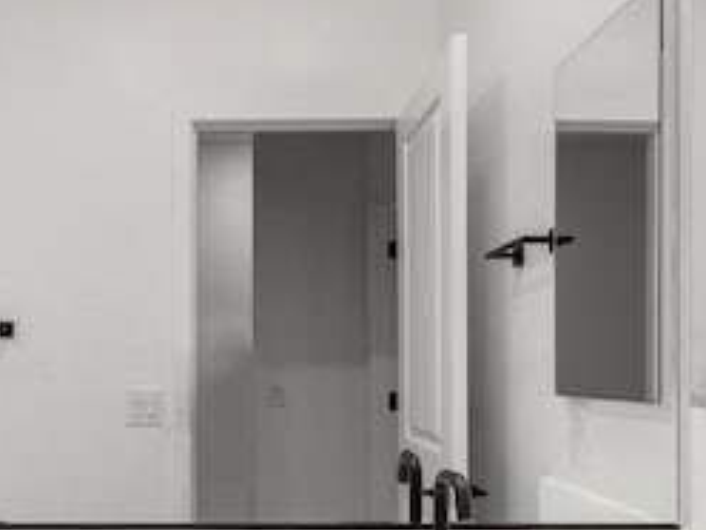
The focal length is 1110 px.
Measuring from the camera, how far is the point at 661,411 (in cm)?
149

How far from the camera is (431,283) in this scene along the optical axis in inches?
61.2

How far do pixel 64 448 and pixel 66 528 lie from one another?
4.2 inches

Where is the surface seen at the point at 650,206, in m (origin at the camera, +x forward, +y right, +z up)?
(1.51, 0.38, 0.07)

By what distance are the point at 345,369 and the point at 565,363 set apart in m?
0.29

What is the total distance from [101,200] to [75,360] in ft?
0.73

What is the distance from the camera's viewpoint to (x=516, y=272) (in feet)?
5.00

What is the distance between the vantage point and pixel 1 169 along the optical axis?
4.82 feet

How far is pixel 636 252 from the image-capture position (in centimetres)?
150

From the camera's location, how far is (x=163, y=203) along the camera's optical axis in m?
1.52

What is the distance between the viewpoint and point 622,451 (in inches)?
58.9

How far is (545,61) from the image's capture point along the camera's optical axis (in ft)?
5.11

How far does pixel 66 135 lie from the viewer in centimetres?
149

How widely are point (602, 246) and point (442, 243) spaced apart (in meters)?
0.21

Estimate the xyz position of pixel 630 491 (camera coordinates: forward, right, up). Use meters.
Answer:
(1.49, 0.36, -0.30)

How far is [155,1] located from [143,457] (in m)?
0.62

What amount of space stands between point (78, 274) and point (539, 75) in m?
0.68

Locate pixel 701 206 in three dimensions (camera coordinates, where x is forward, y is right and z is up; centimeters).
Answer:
(142, 42, 7)
